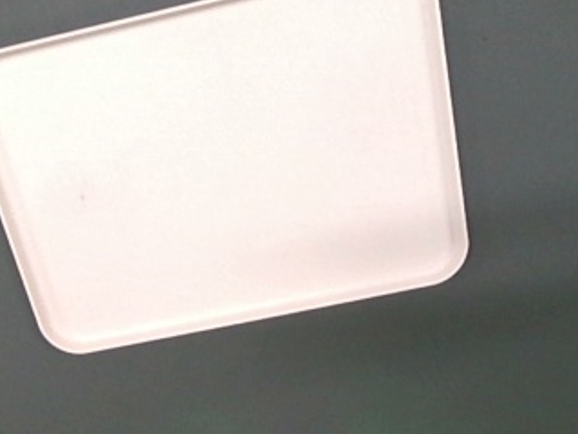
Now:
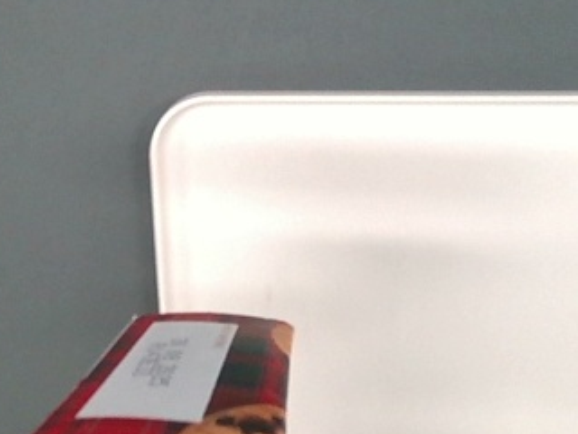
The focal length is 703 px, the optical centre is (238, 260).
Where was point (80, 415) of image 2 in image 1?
out of view
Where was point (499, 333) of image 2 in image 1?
[265, 195]
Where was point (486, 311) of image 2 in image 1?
[248, 179]
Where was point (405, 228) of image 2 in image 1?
[161, 124]
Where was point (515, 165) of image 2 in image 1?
[225, 55]
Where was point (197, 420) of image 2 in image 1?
out of view
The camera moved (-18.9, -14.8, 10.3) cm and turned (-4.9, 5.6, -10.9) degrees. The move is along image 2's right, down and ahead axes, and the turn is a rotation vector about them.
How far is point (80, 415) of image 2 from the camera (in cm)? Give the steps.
In image 1: out of view, so can't triangulate
Estimated depth ≈ 10.8 cm
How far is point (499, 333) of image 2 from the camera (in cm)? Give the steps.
In image 1: (265, 195)
Lens distortion: small
With the camera's turn undone = (265, 195) rotated by (4.9, -5.6, 10.9) degrees = (214, 134)
Shift in x = 214 − 499 = -285 px
Pixels from centre = 214 − 238 = -24 px
Depth = (focal length × move right − pixels from centre × move ahead) ÷ shift = (703 × (-18.9) − (-24) × 10.3) ÷ (-285) = (-13286.7 − (-247.2)) ÷ (-285) = -13039.5 ÷ (-285) = 45.8 cm
